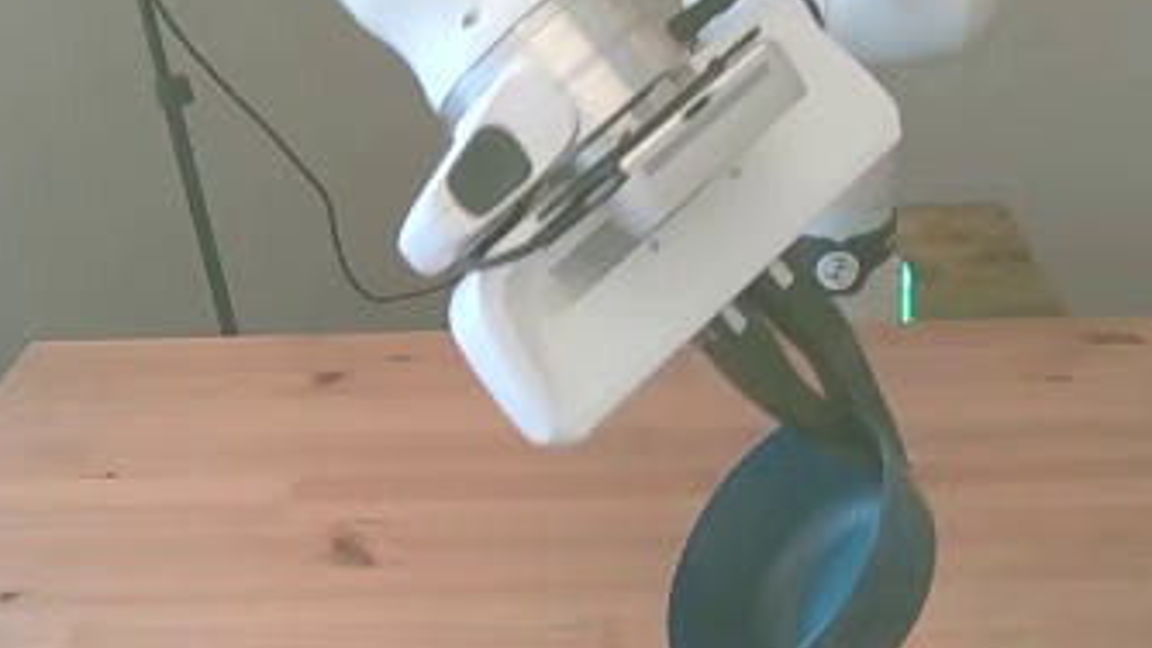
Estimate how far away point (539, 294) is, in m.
0.494
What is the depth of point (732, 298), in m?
0.523
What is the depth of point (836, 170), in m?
0.535
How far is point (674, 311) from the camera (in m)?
0.507
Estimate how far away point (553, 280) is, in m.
0.497
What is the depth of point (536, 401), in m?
0.486
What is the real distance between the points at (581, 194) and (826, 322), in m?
0.113
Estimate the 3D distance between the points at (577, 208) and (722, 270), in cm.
6.2
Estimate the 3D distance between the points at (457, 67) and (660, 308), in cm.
11.4
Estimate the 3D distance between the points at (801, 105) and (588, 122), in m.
0.100
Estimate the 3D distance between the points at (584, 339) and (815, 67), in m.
0.148
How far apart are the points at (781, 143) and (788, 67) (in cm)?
3.2
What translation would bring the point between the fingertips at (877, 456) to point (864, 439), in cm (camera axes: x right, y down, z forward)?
-0.8, -0.7, -1.4
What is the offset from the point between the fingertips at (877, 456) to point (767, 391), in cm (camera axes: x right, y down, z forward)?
-4.6, -2.6, -1.3
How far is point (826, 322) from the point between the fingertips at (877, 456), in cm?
6.0
